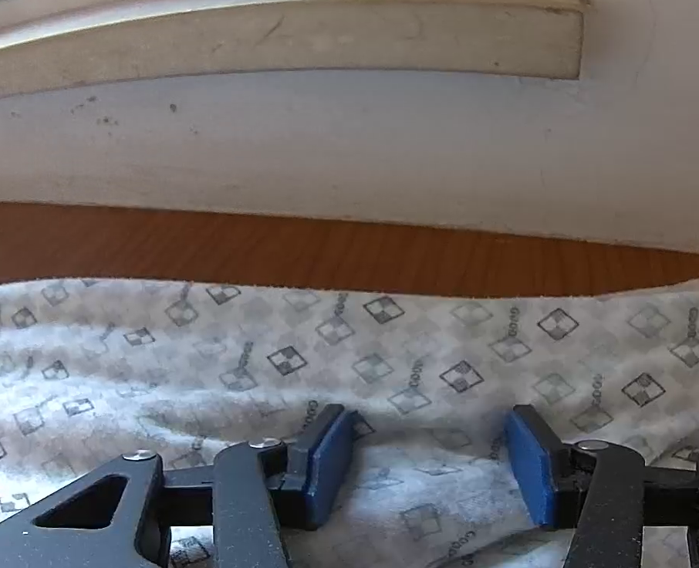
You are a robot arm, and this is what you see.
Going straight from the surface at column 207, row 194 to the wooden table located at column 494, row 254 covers one hundred forty-nine millimetres.
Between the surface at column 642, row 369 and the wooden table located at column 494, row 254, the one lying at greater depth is the wooden table located at column 494, row 254.
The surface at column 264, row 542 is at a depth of sixty-seven millimetres.
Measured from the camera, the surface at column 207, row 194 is two hundred ninety-three millimetres away.
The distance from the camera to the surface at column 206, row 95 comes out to two hundred sixty millimetres.
